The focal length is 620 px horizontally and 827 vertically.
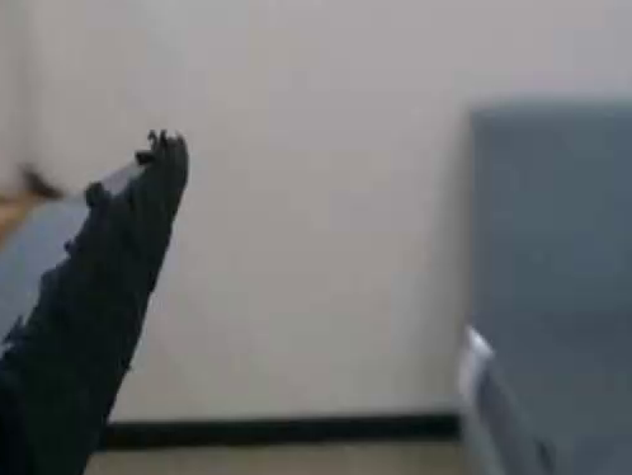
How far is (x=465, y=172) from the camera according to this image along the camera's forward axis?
4.189 feet

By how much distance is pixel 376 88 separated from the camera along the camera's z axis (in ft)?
4.188

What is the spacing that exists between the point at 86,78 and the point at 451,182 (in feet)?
2.528

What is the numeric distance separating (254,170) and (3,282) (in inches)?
48.38

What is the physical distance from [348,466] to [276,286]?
319mm

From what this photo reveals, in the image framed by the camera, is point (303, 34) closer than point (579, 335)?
No

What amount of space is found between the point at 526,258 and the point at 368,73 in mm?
428

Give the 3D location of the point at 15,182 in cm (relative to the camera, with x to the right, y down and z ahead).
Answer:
(-61.0, -9.0, 134.7)

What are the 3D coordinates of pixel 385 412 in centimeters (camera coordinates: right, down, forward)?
(15.6, 28.6, 137.9)

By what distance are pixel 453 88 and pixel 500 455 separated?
63.9 cm

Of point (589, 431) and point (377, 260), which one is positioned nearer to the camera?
point (589, 431)

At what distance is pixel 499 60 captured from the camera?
125.1 cm

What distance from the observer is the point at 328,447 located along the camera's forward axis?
4.511ft

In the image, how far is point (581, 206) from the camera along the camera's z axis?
1120 millimetres

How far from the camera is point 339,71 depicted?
50.25 inches

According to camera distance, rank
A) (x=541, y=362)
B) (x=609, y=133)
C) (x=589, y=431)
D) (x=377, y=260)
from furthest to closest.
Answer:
1. (x=377, y=260)
2. (x=609, y=133)
3. (x=541, y=362)
4. (x=589, y=431)

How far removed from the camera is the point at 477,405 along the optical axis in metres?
0.949

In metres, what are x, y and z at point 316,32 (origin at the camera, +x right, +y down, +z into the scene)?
(0.003, -0.319, 1.267)

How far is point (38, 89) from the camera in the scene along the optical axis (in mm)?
1318

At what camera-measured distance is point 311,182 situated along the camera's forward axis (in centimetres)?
131.3

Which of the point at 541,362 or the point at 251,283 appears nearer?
the point at 541,362

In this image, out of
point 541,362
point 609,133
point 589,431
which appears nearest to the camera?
point 589,431

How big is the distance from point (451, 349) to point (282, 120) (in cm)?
52.4
